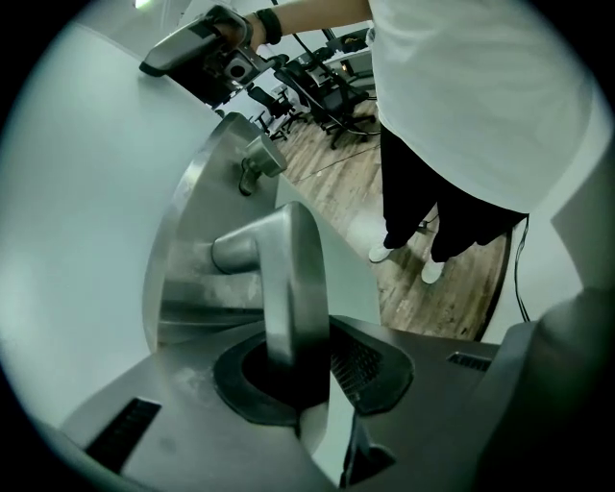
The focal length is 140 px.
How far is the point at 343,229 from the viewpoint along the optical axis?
4.026 ft

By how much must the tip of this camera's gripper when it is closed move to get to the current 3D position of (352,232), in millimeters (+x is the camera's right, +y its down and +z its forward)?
(339, -165, 1068)

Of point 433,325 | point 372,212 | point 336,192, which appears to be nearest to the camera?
point 433,325

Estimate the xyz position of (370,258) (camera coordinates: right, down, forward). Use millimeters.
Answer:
(438, 93, 1012)

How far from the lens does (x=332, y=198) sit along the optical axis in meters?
1.394

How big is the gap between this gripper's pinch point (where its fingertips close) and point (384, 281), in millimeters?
1002

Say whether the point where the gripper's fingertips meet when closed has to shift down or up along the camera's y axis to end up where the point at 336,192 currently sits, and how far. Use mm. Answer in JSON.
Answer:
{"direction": "up", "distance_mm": 582}

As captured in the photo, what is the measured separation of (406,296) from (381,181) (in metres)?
0.987

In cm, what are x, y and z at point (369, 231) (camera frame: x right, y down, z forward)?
(47.0, -11.4, 110.5)

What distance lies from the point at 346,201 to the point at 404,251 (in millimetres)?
673

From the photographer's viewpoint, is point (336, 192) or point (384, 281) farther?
point (336, 192)

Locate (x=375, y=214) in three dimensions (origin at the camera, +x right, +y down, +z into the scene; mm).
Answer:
(530, -251, 1117)

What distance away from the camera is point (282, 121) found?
2.373 meters

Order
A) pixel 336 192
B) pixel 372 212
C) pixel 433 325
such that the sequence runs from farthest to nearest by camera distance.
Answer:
pixel 336 192
pixel 372 212
pixel 433 325

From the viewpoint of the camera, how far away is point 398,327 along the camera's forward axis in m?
0.797

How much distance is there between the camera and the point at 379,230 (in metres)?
1.066

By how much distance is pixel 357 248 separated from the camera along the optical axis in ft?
3.637

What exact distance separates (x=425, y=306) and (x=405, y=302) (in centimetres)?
13.7

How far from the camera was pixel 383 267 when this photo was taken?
3.202ft

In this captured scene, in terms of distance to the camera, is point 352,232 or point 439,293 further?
point 352,232

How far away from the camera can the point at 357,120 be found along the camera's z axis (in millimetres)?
1409

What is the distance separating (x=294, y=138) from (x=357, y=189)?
1865mm

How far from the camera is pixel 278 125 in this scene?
2389mm

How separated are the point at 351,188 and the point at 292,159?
125.8 cm

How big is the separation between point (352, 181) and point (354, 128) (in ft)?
2.544
